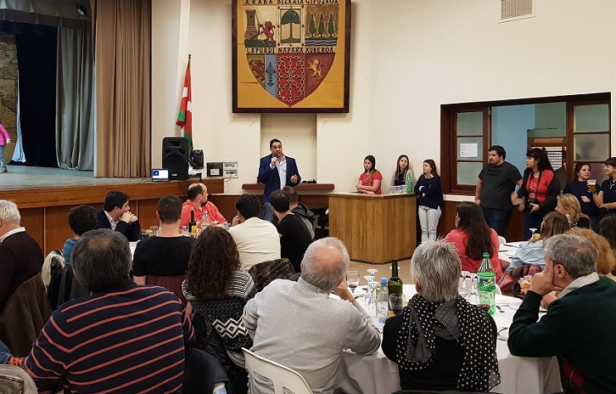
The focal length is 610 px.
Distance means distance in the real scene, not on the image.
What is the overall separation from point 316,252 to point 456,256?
0.58 meters

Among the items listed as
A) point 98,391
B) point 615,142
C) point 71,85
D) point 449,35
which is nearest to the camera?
point 98,391

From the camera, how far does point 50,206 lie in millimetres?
7567

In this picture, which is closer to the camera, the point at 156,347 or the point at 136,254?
the point at 156,347

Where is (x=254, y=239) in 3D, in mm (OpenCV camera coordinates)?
(-367, 297, 4210)

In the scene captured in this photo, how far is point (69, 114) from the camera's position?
12790 mm

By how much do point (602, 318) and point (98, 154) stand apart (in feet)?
28.8

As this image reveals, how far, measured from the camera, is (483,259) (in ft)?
12.2

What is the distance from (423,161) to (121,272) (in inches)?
284

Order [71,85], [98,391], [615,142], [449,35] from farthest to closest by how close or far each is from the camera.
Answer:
[71,85]
[449,35]
[615,142]
[98,391]

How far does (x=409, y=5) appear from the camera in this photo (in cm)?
914

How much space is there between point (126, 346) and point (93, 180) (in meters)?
7.42

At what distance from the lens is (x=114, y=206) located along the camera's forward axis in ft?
17.2

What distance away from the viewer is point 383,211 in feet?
27.4

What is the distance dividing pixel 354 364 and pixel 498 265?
194cm

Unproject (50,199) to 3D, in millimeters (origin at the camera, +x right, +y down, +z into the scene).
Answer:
(-3151, 26, 7500)

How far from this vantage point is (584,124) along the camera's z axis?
754 cm

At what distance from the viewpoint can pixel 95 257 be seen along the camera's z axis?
7.37 feet

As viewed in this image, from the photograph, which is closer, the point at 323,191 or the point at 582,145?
the point at 582,145

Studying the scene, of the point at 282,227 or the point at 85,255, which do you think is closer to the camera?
the point at 85,255

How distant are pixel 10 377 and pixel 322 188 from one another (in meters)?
8.55

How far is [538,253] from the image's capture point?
4175mm

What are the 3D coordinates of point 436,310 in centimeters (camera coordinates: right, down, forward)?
(51, 45, 238)
